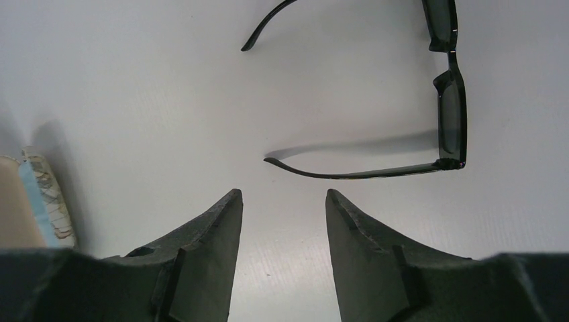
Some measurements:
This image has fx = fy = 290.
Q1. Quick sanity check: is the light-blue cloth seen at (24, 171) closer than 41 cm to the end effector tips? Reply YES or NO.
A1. YES

